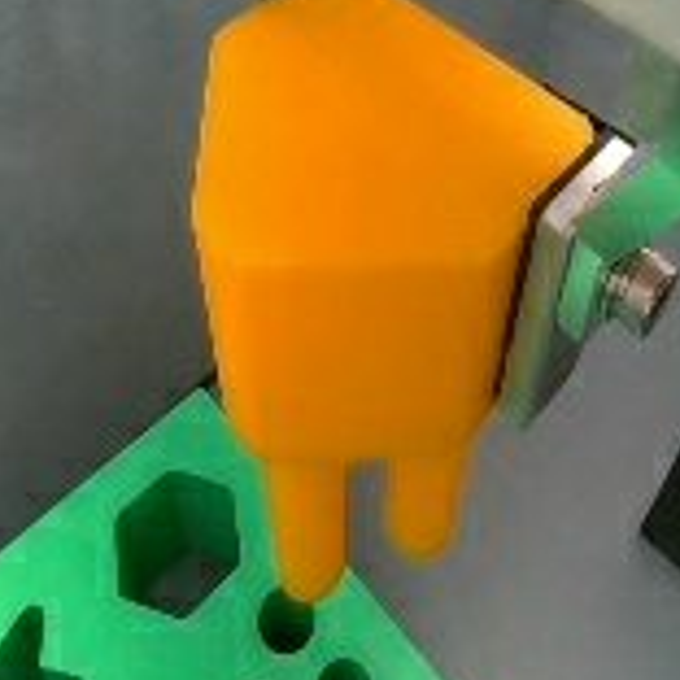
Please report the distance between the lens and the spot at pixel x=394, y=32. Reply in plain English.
The camera is 13.3cm from the spot at pixel x=394, y=32.
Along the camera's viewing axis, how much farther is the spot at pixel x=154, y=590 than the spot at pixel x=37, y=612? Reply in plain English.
The gap is 5.6cm.
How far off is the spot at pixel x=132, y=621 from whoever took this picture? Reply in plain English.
Depth: 25.6cm.
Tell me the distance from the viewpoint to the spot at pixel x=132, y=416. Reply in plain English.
The camera is 35.7cm from the spot at pixel x=132, y=416.
